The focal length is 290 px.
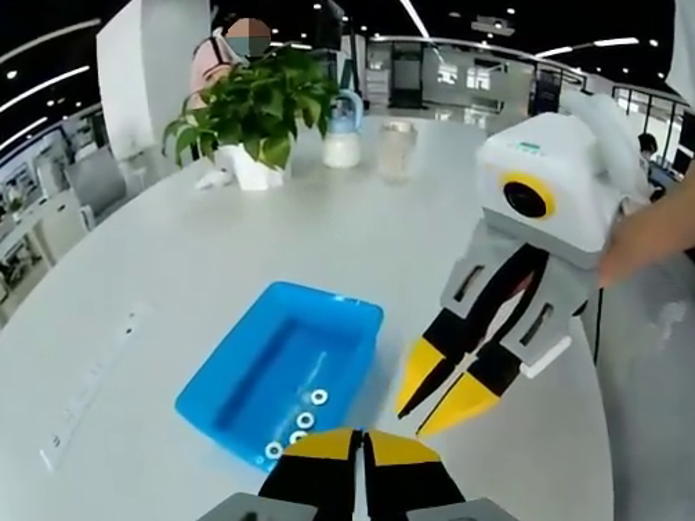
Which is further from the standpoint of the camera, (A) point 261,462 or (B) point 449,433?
(B) point 449,433

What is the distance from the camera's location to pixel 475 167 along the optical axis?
75.0cm

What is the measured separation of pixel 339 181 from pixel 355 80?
58.85 inches

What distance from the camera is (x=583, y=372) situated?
0.229 m

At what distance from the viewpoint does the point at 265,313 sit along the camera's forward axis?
28.9cm

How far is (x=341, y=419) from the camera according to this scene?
0.220 m

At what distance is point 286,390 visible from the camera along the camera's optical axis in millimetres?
253

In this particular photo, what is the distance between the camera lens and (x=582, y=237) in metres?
0.102

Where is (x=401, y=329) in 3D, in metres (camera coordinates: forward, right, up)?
(0.309, 0.059, -0.075)

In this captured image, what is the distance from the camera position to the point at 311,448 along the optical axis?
0.269 feet

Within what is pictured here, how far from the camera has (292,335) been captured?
1.009 feet

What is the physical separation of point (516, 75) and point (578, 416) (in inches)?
248.61

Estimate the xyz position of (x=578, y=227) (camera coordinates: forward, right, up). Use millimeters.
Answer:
(100, 103, 18)

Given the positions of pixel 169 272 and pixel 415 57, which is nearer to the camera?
pixel 169 272

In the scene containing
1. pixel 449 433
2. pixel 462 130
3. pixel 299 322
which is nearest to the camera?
pixel 449 433

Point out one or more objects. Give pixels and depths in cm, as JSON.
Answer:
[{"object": "potted plant", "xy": [257, 109], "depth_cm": 50.5}, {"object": "container", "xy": [279, 371], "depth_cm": 27.2}]

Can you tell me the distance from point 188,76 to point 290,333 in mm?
3250

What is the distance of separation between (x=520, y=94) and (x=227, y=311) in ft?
20.749
